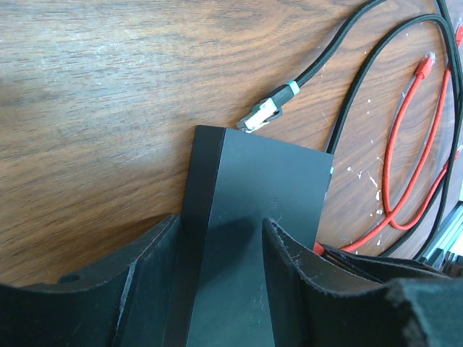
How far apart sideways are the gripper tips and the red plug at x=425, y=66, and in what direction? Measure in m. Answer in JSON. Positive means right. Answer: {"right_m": 0.231}
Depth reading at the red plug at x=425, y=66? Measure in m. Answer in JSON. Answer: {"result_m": 0.326}
